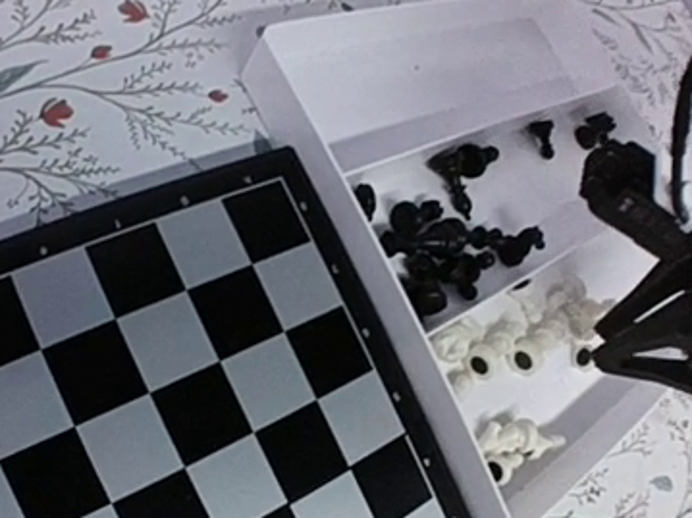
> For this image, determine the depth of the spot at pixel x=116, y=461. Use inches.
8.8 inches.
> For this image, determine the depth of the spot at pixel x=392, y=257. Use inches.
12.7 inches.
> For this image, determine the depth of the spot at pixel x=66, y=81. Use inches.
11.0 inches.
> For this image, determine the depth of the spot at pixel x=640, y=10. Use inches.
22.6 inches.
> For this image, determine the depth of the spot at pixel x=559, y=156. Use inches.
16.6 inches.
